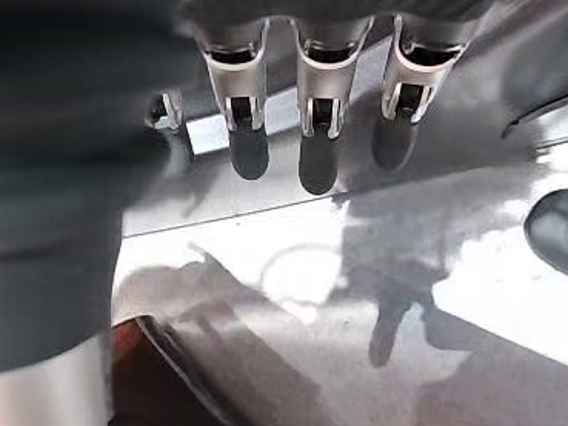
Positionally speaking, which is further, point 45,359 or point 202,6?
point 202,6

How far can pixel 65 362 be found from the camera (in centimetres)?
6.6

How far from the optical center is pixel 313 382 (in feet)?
1.690

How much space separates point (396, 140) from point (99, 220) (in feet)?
0.434

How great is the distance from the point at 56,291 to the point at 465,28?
91 millimetres

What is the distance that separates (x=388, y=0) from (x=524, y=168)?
460 millimetres

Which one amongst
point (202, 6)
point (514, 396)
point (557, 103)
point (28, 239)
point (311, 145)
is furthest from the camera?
point (514, 396)

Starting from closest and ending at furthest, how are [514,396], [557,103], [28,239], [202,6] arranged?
[28,239], [202,6], [557,103], [514,396]

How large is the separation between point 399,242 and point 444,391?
15.9 centimetres

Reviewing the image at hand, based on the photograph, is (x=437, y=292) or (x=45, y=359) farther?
(x=437, y=292)

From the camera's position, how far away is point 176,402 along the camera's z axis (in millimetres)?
510

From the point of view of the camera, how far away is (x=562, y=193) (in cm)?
47.1

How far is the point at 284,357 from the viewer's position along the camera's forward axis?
0.534 meters

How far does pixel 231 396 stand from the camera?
0.540 m

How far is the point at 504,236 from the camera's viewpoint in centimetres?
48.8

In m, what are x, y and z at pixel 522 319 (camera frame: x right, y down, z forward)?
(0.225, 0.101, 0.464)

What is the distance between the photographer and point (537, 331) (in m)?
0.457

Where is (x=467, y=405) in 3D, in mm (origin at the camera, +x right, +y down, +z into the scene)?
(179, 187, 461)

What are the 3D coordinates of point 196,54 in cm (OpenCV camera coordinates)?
(-1.2, -2.0, 6.7)

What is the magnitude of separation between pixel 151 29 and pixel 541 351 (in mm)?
491

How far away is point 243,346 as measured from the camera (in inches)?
21.79

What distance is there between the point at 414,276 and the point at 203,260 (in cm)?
25.5

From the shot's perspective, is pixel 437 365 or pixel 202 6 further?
pixel 437 365
